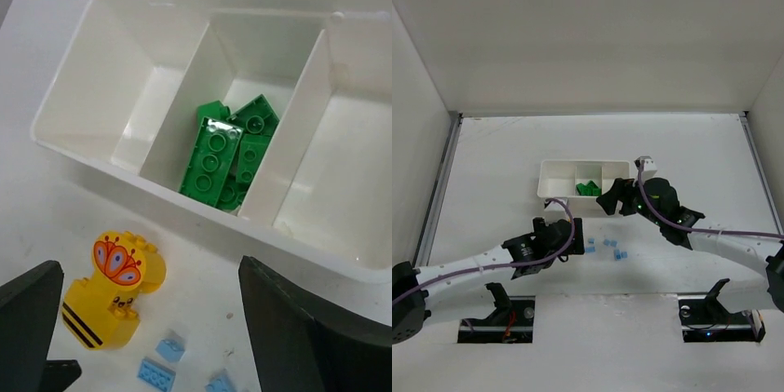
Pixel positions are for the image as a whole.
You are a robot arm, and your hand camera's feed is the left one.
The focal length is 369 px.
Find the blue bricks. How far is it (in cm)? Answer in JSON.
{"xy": [156, 375], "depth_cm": 29.4}
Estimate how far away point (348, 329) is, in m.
0.075
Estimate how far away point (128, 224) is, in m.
0.349
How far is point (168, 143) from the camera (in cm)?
28.1
